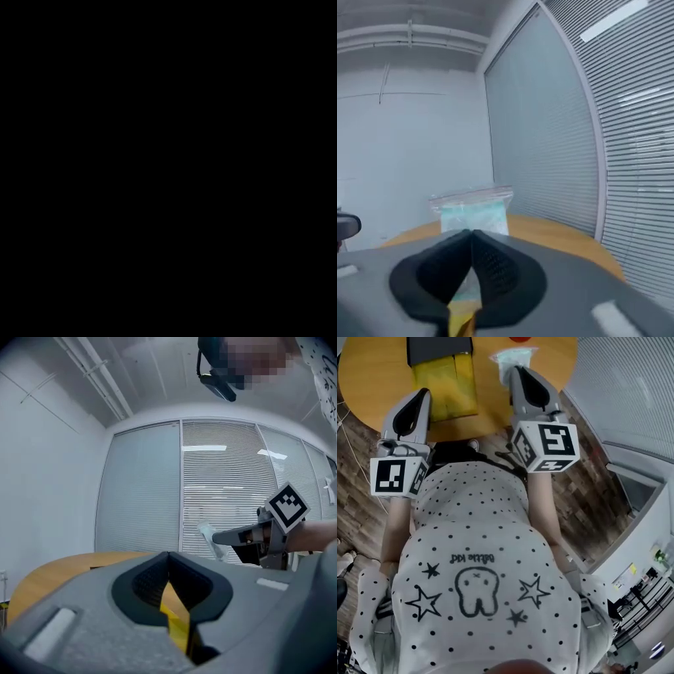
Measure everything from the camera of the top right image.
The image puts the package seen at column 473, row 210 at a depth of 115mm.
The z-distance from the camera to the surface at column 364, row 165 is 899mm.
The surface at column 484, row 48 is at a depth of 1412mm.
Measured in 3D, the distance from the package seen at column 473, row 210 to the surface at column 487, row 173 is 1418mm.
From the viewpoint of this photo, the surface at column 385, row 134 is 1048mm away.
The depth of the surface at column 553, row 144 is 846mm.
